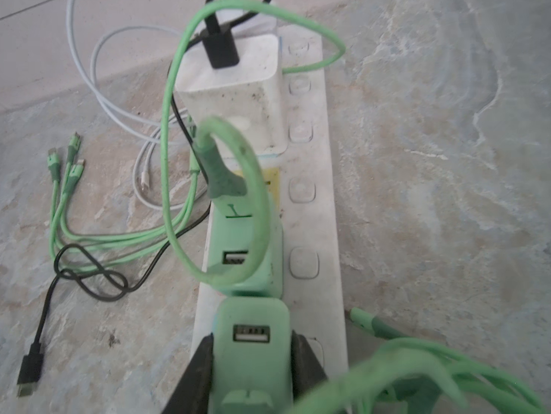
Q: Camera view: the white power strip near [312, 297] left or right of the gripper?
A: right
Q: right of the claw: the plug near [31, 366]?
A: no
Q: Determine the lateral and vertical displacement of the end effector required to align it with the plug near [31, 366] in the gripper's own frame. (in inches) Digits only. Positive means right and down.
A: [-6.0, 3.2]
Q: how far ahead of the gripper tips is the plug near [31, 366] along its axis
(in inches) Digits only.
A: 1.9
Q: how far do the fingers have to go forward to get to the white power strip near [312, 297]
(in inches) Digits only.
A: 1.4
